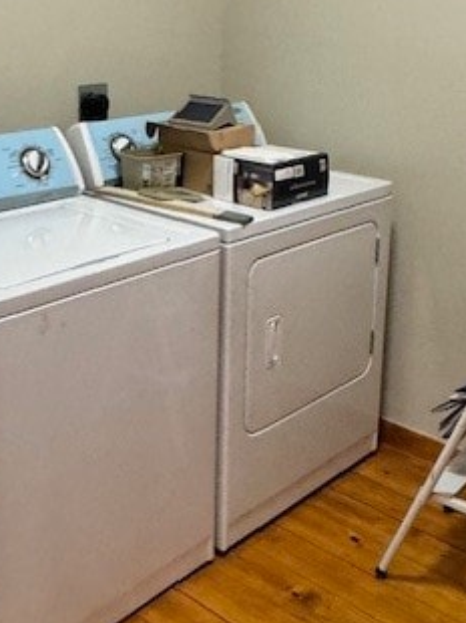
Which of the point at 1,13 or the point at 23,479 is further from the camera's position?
the point at 1,13

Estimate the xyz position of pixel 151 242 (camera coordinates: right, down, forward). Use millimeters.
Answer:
(-182, -157, 2006)

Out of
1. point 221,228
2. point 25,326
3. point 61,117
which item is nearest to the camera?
point 25,326

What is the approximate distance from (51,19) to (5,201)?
60cm

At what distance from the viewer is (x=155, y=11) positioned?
2.72m

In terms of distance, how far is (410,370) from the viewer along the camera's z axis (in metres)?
2.84

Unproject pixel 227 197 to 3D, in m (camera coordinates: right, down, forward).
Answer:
(-0.01, -0.30, 2.31)

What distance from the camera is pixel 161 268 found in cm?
195

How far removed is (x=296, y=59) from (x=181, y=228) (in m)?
0.96

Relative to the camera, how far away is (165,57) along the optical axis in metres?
2.79

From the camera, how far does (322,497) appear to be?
2.66 metres

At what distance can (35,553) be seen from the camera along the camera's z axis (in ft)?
6.19

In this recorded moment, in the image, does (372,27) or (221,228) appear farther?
(372,27)

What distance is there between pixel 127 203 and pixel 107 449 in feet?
2.17

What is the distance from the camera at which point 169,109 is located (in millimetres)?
2862

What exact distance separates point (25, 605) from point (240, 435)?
0.66 meters

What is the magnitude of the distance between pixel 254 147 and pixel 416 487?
1.11 meters

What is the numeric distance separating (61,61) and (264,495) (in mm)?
1335

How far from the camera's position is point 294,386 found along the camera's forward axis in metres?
2.43

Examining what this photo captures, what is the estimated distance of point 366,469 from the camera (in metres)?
2.81

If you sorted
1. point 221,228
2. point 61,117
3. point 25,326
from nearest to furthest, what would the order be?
point 25,326 < point 221,228 < point 61,117

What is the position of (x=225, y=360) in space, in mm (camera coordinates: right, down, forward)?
(-16, 115, 2184)

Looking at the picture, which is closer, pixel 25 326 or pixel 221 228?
pixel 25 326
